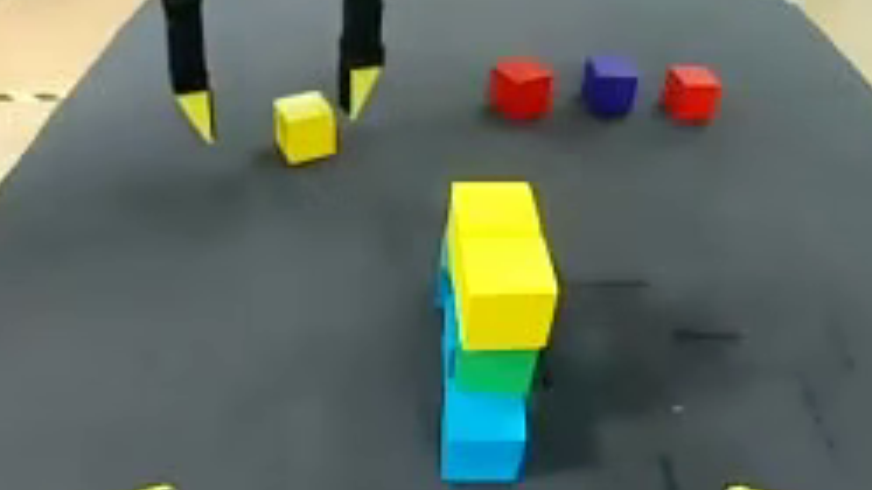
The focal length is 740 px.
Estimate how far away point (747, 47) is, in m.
0.641
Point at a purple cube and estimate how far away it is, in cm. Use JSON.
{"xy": [607, 89], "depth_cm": 50.9}
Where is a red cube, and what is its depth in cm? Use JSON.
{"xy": [691, 89], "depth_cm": 50.9}
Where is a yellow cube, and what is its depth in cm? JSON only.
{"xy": [506, 274], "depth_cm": 24.9}
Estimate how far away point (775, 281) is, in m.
0.393
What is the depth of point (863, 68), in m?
2.600
